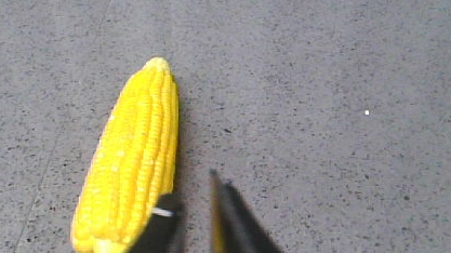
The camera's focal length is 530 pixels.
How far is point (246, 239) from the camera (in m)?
0.090
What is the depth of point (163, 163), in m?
0.315
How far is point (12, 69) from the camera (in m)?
0.453
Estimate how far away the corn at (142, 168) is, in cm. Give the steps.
Physical size ≈ 4.8 cm
Edges: (97, 150), (172, 180)
Size in the image = sqrt((172 - 97)^2 + (180 - 150)^2) = 81 px
Distance = focal length * physical size / size in the image = 530 * 4.8 / 81 = 31.4 cm
